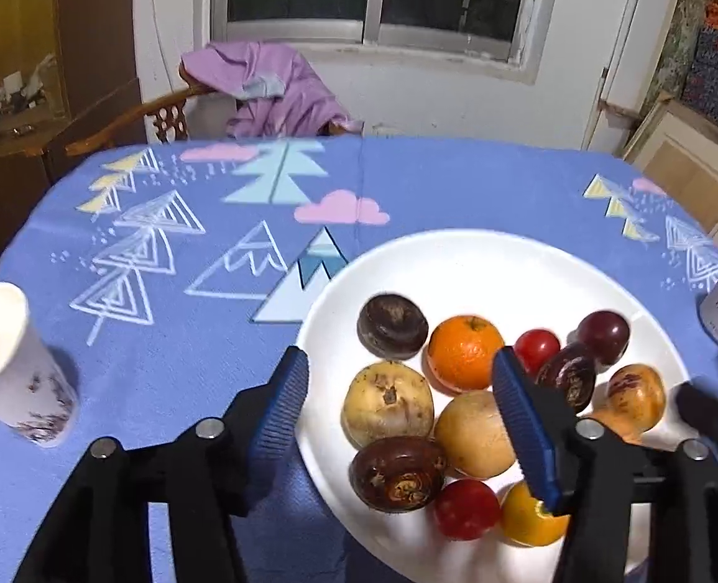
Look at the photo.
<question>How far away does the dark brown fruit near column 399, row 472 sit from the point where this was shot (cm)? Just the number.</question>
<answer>14.8</answer>
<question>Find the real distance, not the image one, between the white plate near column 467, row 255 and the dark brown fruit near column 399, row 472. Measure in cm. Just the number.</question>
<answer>18.1</answer>
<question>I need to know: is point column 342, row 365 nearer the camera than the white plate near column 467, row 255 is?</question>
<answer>Yes.</answer>
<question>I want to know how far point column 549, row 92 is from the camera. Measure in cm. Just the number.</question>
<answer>112.4</answer>
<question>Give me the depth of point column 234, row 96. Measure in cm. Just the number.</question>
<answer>85.1</answer>
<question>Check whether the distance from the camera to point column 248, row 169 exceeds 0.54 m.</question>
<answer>No.</answer>
